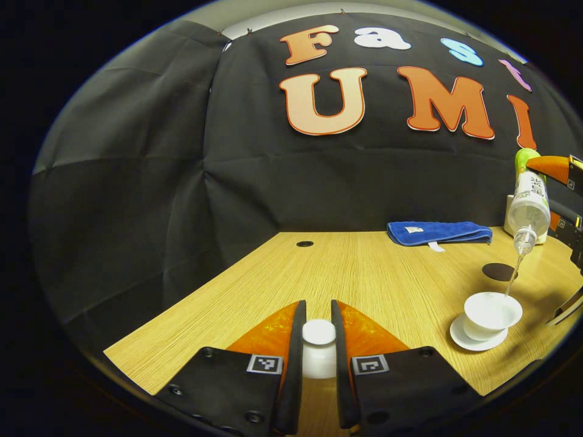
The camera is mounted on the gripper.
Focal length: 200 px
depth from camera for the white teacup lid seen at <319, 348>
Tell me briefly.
Roughly 8.9 cm from the viewpoint.
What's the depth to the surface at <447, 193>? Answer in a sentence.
I'd say 50.2 cm.
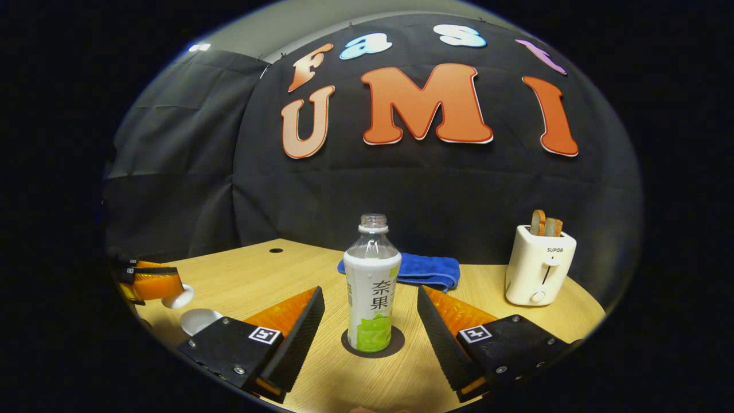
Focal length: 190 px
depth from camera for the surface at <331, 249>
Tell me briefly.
Roughly 60.6 cm from the viewpoint.
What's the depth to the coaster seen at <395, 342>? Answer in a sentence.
I'd say 19.3 cm.
